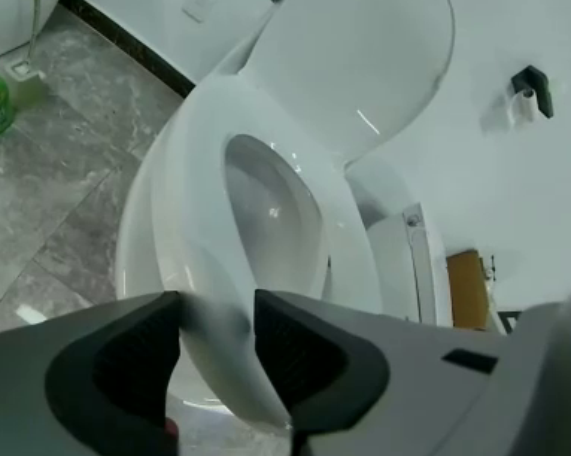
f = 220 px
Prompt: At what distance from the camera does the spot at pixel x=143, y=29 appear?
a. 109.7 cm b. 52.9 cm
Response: b

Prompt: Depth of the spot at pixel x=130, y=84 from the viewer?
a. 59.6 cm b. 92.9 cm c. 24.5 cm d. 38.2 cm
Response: a

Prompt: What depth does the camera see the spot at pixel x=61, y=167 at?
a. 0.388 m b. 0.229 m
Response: a

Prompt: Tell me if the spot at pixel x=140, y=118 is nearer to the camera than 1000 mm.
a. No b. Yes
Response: b

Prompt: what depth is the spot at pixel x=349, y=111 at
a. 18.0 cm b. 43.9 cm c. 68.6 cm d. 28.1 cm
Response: b

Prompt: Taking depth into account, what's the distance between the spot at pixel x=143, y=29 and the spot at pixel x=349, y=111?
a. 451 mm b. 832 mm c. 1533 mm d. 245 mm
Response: b

